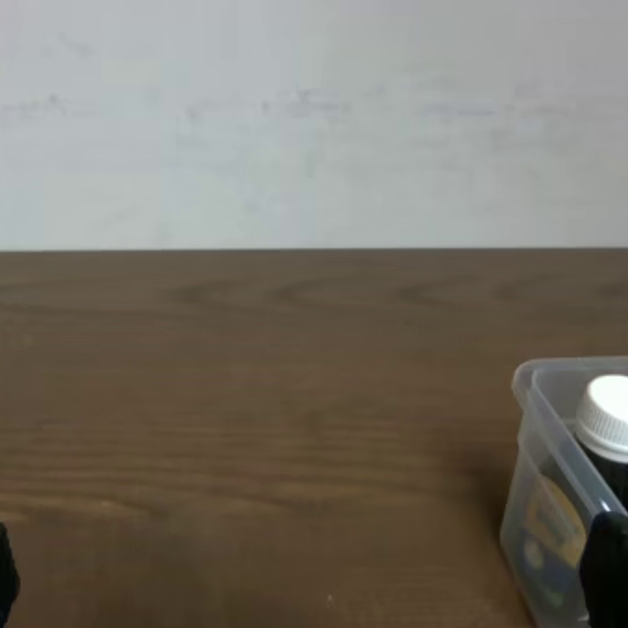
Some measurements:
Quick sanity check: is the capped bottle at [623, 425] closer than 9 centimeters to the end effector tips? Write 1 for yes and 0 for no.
0
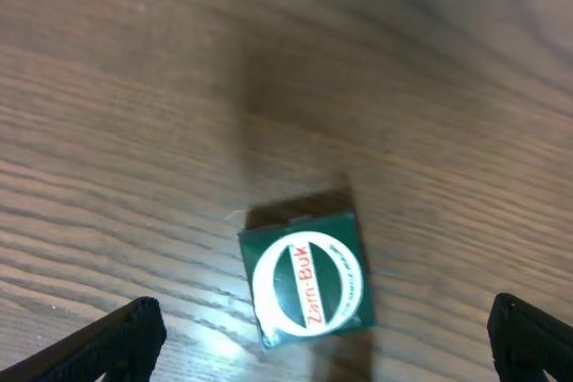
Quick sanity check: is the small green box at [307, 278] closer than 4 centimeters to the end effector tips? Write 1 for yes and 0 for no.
0
